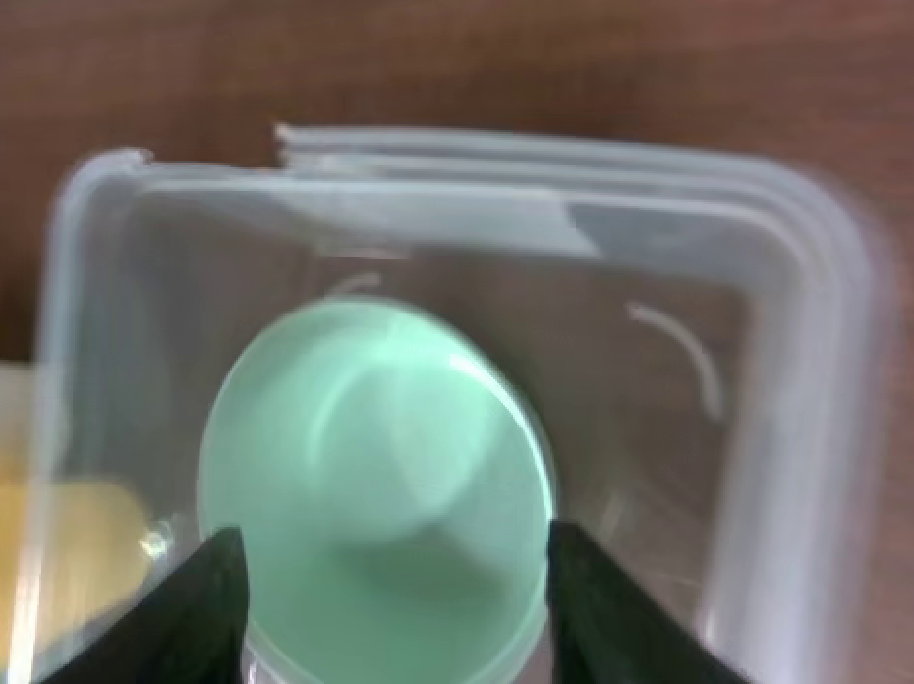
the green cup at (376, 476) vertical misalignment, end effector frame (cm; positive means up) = -7
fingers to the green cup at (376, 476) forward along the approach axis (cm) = 11
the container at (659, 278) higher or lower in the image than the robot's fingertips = higher
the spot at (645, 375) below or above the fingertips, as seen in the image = above
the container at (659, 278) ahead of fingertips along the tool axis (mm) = 110
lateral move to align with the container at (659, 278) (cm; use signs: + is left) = -8
